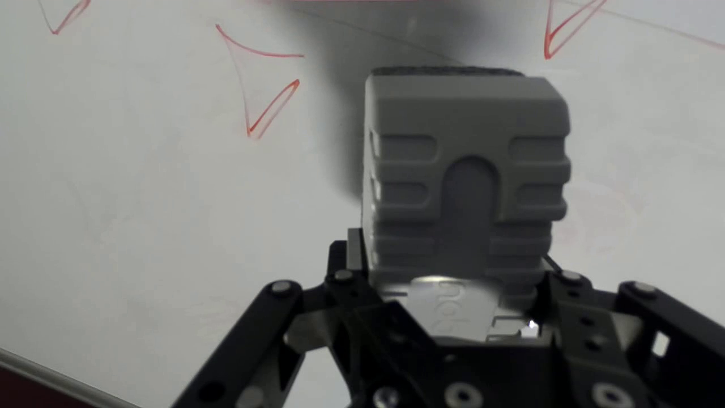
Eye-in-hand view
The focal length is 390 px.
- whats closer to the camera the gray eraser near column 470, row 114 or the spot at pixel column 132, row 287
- the gray eraser near column 470, row 114
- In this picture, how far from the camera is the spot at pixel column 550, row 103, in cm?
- 10.8 cm
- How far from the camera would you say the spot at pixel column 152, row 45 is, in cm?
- 25.0 cm
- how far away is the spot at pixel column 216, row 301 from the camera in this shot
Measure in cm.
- 33.1 cm
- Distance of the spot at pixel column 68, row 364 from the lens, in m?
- 0.420 m
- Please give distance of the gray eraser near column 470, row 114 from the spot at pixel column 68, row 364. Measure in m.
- 0.505 m
